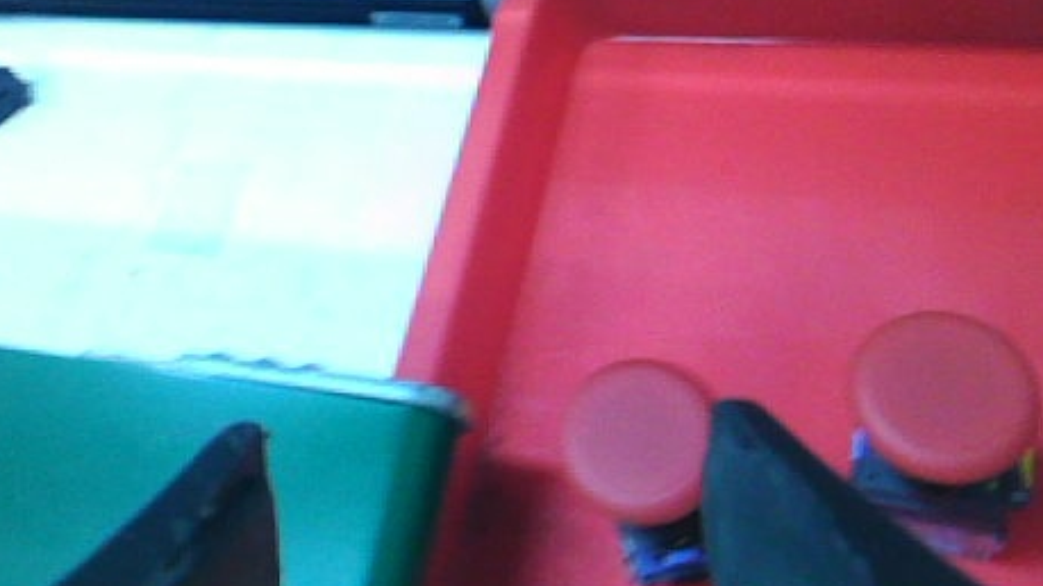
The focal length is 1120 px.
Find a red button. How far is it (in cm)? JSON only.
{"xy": [946, 394], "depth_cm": 23.9}
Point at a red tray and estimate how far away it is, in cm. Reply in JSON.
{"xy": [739, 160], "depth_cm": 36.9}
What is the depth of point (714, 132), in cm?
37.6
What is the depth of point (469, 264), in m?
0.34
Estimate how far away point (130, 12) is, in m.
0.49
